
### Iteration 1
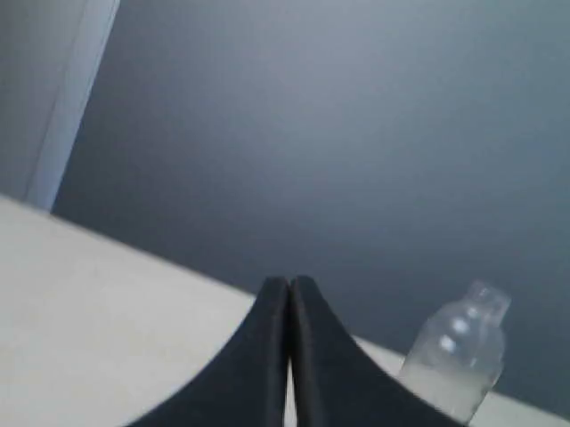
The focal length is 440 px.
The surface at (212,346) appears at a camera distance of 59cm.

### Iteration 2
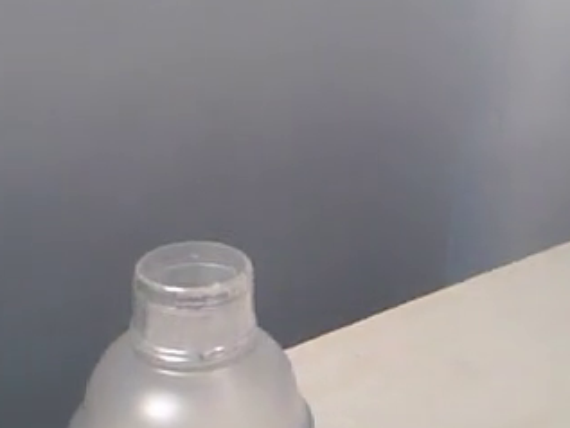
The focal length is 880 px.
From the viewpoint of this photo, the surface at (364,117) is 110cm away.
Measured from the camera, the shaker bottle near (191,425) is 30cm away.
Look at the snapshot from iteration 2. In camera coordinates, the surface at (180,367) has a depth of 31cm.

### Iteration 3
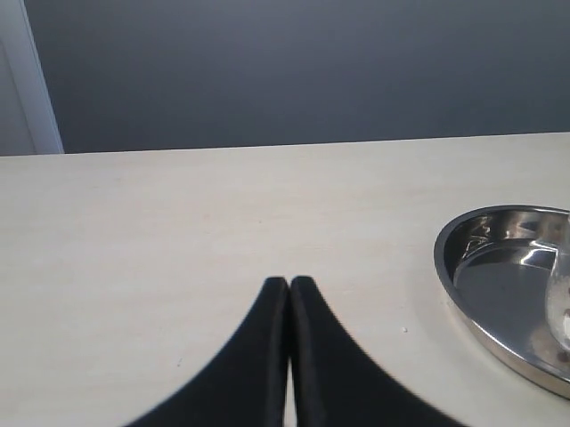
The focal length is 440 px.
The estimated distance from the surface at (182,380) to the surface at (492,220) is 32cm.
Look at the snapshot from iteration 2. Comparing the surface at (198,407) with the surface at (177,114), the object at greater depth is the surface at (177,114).
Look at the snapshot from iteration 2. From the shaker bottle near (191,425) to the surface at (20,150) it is 57cm.
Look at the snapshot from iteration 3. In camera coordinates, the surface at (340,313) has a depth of 39cm.
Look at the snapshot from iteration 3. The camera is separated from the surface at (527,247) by 44cm.
